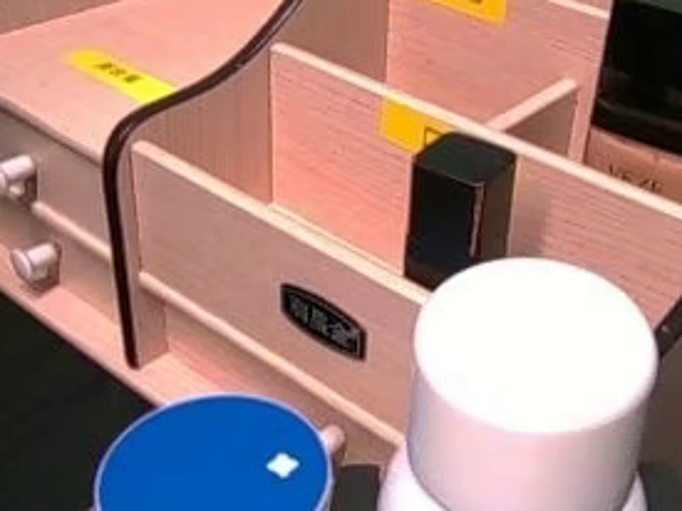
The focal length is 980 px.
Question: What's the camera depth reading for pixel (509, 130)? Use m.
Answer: 0.29

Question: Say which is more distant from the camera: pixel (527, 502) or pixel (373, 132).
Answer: pixel (373, 132)

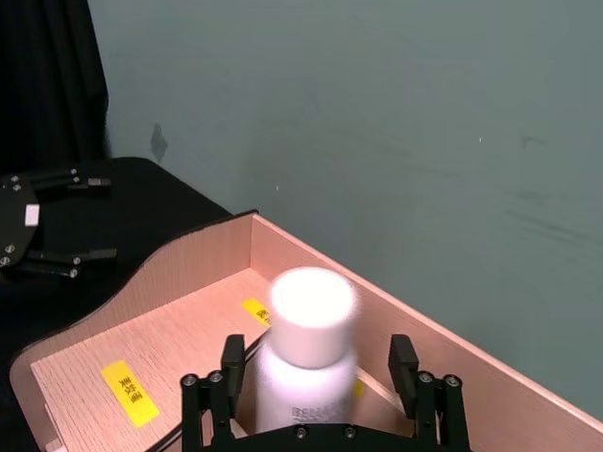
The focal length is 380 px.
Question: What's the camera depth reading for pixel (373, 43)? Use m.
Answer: 0.35

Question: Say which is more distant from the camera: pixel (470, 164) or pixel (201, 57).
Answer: pixel (201, 57)

